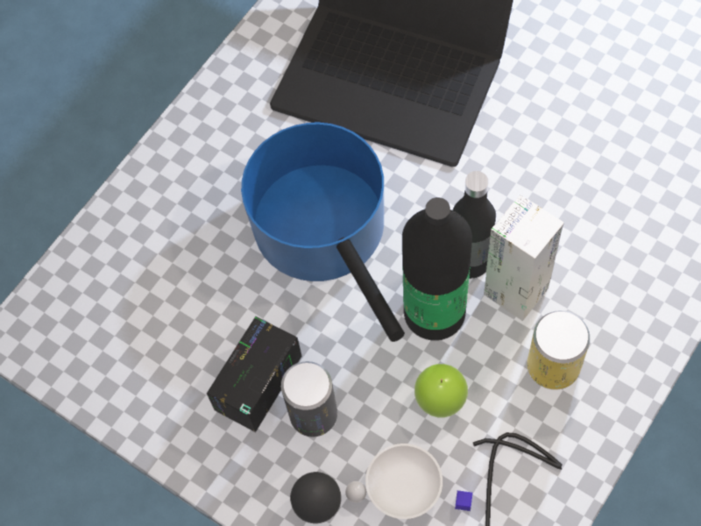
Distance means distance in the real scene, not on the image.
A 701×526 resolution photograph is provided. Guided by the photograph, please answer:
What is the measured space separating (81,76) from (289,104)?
3.092 feet

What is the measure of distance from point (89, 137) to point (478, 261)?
1.186 metres

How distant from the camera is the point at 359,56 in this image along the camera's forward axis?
1.920m

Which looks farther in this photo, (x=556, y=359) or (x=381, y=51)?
(x=381, y=51)

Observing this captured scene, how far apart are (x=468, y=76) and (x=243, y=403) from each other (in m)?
0.635

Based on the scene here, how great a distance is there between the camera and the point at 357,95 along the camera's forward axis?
189.0 cm

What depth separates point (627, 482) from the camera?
2230 mm

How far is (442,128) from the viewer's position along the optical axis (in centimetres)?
185.7

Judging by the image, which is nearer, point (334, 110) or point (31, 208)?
point (334, 110)

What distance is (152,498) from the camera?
226.1cm

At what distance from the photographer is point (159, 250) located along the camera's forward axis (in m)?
1.805

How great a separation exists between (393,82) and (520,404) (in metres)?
0.545

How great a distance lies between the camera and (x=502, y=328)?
1.725 m

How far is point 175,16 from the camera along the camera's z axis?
2.733 m

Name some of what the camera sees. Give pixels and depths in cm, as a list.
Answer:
- can [558,350]: 158.9 cm

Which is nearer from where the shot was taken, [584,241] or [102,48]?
[584,241]

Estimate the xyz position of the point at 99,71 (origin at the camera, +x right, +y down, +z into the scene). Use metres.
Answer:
(-0.547, -0.417, 2.679)

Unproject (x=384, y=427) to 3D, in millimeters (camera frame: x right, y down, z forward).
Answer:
(46, 223, 1671)
